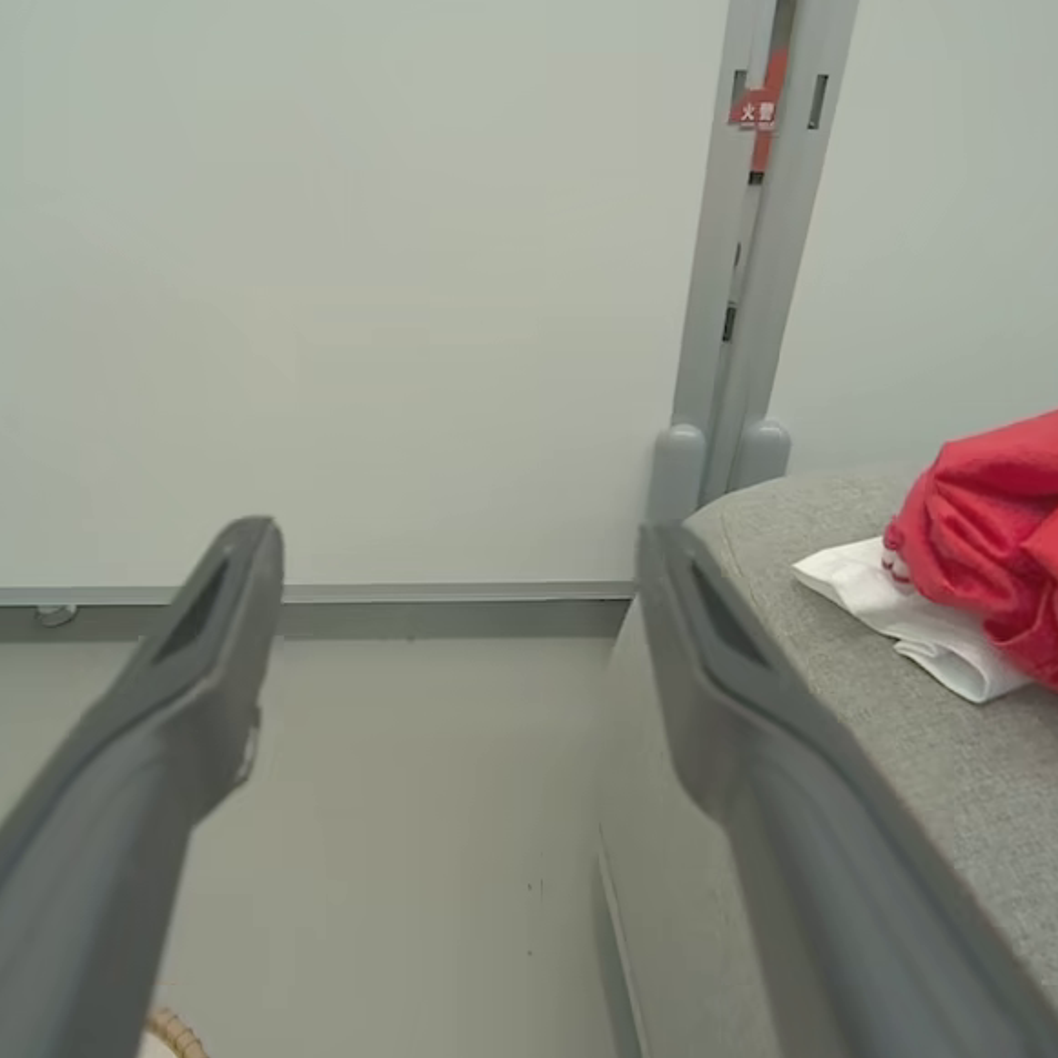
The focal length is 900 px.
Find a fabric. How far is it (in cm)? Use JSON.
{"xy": [845, 572], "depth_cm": 35.9}
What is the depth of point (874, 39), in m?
0.605
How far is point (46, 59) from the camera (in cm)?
61.4
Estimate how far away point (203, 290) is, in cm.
70.0
